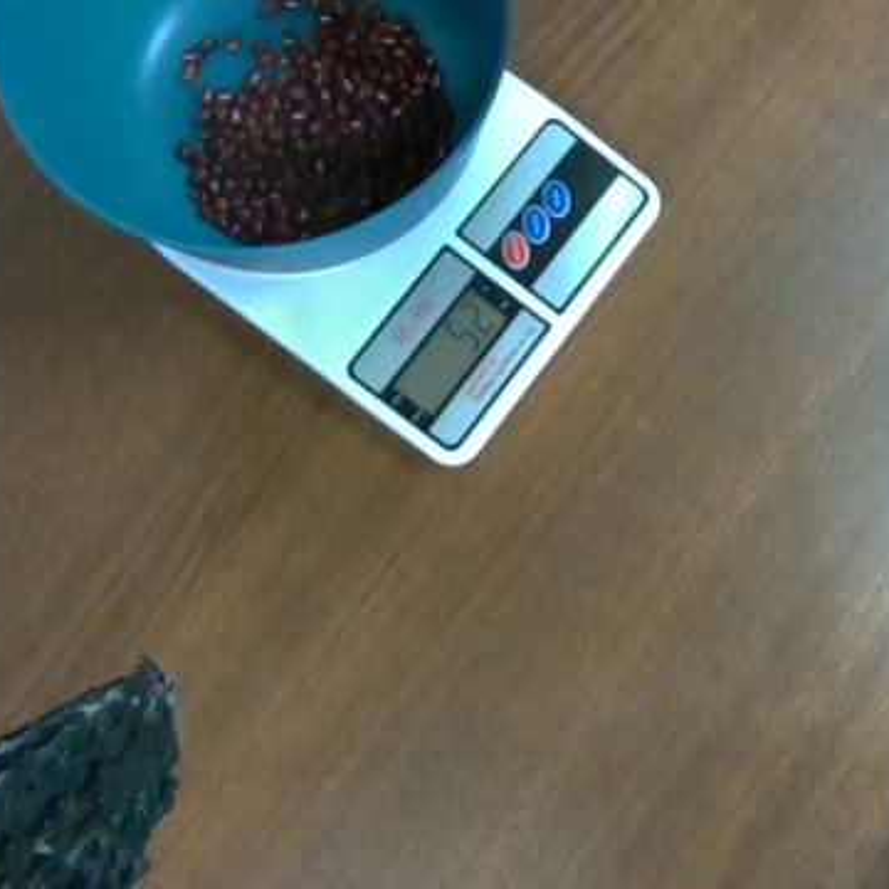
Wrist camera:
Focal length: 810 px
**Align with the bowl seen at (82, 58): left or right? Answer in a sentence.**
With respect to the fingers, the bowl seen at (82, 58) is located on the left.

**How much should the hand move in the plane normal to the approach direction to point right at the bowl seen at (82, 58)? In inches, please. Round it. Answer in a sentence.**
It's 7in to the left and 3in up in the gripper's frame.

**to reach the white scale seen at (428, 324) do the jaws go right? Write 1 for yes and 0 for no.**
0

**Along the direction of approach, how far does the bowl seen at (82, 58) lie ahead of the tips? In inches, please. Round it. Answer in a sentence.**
The approach depth from the fingertips to the bowl seen at (82, 58) is about 10in.

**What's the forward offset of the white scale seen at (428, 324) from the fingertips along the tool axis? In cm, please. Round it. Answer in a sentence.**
To be level with the white scale seen at (428, 324), the gripper must still advance 25cm.

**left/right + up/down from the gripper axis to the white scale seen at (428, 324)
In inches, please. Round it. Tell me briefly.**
Move 2in to the left and 1in down.

